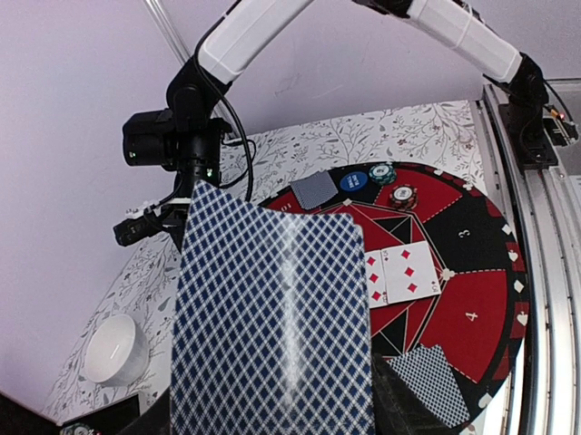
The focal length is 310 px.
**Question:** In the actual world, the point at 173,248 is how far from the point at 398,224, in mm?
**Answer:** Approximately 436 mm.

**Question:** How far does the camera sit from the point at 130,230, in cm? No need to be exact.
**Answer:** The depth is 30 cm.

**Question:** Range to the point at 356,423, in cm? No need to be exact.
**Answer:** 7 cm or so.

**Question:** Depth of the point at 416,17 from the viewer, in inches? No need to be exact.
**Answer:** Around 11 in.

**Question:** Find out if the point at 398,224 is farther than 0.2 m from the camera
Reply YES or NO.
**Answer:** YES

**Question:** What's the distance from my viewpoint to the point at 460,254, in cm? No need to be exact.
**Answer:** Somewhere near 33 cm.

